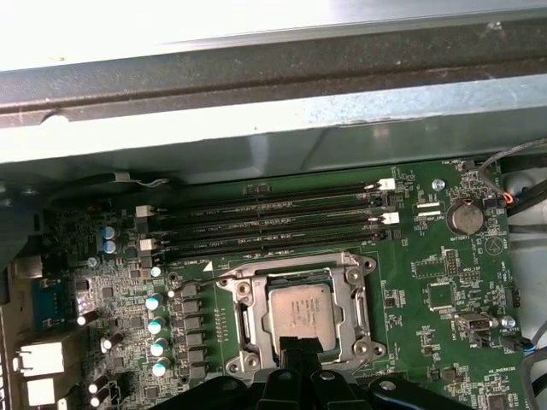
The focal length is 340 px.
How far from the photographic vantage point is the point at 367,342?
8.37 inches

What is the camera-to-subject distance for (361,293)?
0.213 metres

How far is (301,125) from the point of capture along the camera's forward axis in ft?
0.234

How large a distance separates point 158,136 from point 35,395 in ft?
0.650

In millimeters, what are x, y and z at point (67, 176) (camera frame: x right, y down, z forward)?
(-95, -15, 154)

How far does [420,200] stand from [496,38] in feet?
0.530

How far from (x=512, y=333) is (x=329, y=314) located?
0.405ft

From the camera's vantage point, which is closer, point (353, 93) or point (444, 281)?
point (353, 93)

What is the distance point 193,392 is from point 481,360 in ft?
0.679

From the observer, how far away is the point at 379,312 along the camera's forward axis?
0.718 ft

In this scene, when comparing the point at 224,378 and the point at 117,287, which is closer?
the point at 224,378

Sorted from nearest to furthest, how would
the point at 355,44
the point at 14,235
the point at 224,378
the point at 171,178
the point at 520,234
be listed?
the point at 355,44 < the point at 224,378 < the point at 14,235 < the point at 171,178 < the point at 520,234

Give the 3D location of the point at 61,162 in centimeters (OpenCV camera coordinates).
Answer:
(-8.6, -1.9, 13.5)

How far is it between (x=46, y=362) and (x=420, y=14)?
1.059 ft

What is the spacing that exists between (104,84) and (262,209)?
15.4 cm

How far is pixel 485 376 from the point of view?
8.62 inches

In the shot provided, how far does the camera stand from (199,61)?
0.069 m

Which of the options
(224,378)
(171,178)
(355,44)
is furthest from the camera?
(171,178)

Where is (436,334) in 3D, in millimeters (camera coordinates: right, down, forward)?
(106, 82, 219)

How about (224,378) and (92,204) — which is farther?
(92,204)

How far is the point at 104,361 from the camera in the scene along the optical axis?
0.705 feet

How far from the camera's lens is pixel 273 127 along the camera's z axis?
0.234 feet

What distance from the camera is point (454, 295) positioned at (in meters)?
0.220
